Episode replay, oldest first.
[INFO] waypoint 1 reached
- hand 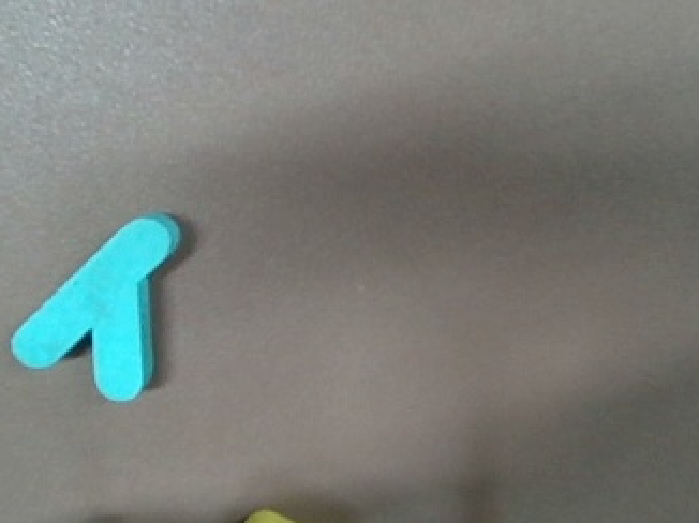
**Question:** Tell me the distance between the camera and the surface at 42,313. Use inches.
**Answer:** 5.6

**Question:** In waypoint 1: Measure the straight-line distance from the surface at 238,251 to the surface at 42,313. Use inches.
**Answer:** 1.4

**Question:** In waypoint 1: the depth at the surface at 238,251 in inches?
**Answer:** 5.8

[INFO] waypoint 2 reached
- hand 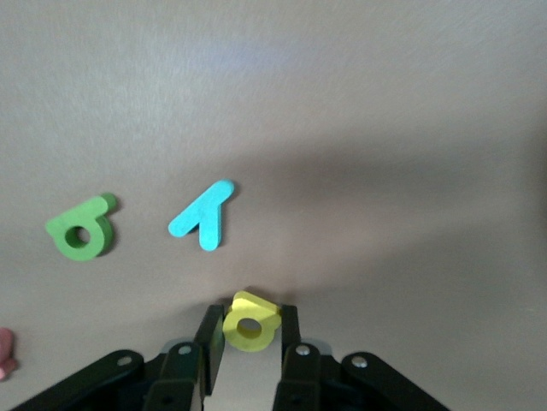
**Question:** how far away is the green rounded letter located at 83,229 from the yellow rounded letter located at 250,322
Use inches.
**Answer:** 3.6

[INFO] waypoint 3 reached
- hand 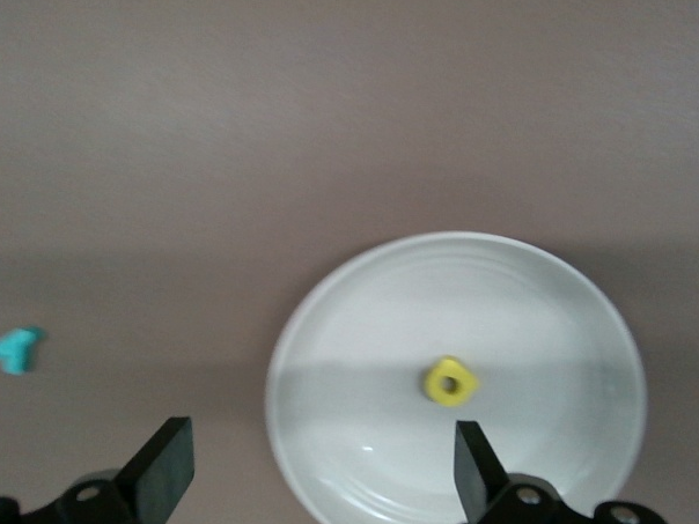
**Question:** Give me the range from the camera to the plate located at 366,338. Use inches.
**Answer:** 10.1

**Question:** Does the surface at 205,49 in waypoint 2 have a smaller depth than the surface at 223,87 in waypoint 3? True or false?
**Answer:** true

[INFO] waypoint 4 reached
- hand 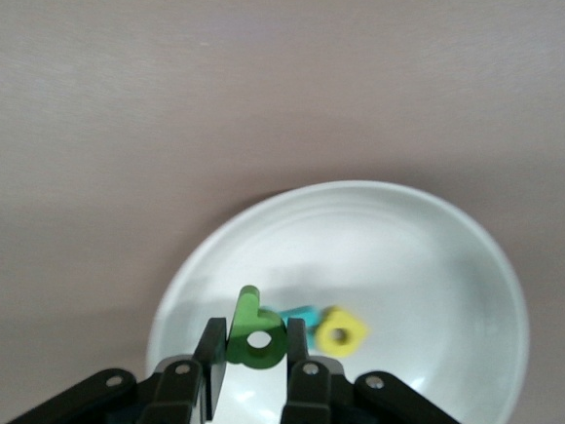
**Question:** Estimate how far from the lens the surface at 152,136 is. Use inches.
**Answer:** 7.6

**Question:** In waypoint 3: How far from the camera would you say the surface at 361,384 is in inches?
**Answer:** 10.3

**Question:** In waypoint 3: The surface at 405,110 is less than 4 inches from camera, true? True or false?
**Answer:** false

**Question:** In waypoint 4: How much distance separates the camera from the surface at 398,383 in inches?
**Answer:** 4.4

